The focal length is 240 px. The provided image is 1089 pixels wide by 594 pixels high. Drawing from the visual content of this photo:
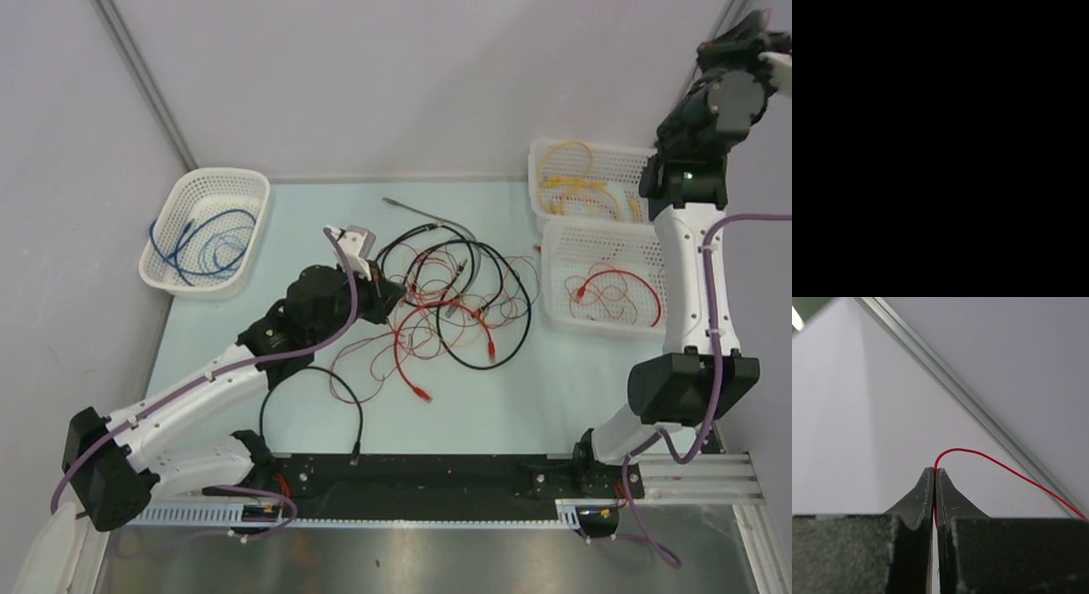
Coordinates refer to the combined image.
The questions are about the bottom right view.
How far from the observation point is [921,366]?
498 mm

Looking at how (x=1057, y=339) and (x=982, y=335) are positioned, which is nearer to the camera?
(x=1057, y=339)

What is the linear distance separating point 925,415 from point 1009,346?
0.704 ft

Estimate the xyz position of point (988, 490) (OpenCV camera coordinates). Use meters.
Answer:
(0.102, 0.094, 0.508)

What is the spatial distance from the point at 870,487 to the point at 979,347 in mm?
317

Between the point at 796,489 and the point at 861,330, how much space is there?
332 mm

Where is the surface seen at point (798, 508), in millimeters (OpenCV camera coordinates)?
(-261, 115, 436)

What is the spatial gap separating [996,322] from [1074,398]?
0.15 meters

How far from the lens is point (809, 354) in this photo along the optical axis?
1.501ft

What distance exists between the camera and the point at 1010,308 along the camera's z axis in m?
0.29

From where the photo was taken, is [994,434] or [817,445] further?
[994,434]

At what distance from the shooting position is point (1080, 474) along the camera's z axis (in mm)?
430

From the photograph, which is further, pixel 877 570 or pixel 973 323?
pixel 973 323

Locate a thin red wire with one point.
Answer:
(1009, 469)

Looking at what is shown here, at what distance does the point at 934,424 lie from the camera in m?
0.49

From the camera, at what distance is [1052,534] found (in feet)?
0.11

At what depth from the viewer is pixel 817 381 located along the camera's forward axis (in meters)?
0.46

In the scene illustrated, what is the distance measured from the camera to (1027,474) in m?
0.52
